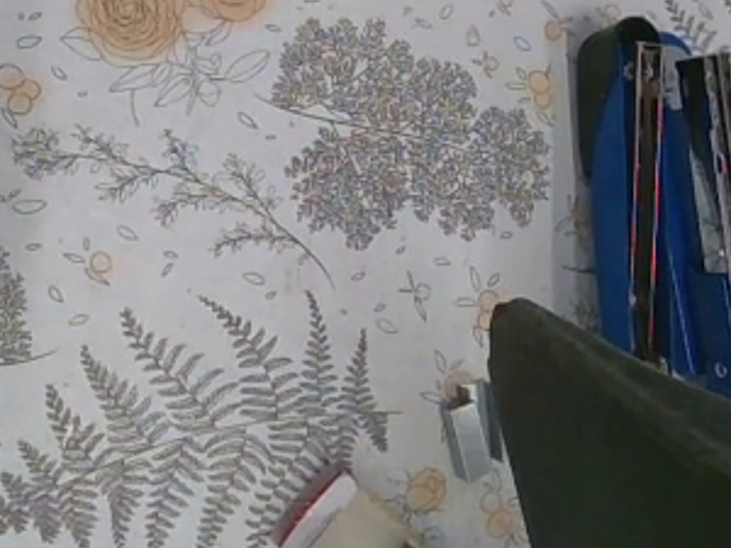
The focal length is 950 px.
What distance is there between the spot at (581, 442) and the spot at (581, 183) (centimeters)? approximately 31.7 cm
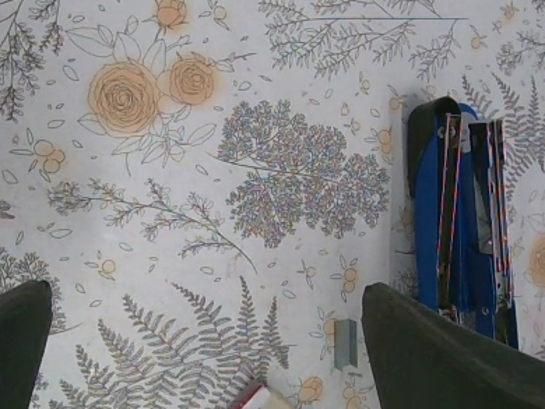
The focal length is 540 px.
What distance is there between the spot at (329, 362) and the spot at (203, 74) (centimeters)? approximately 20.4 cm
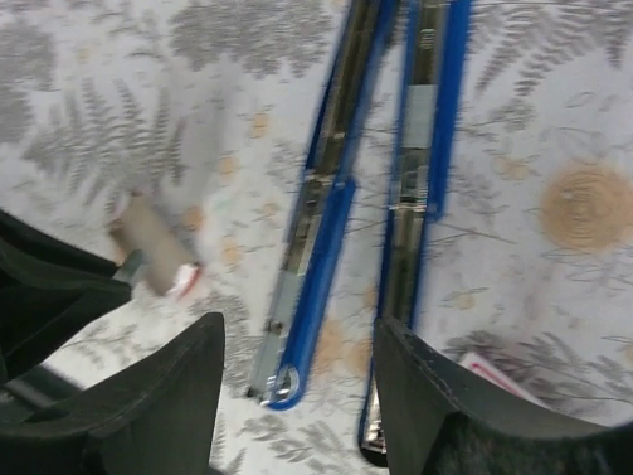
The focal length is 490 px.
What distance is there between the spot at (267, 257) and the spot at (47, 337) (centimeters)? approximately 13.5 cm
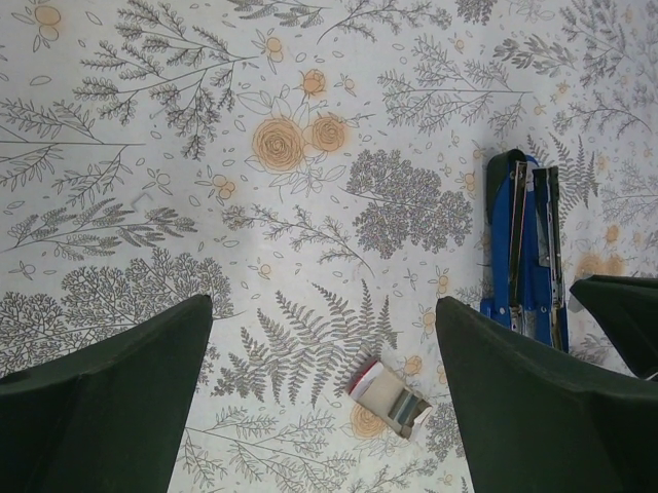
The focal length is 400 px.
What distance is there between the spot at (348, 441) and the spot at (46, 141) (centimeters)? approximately 31.0 cm
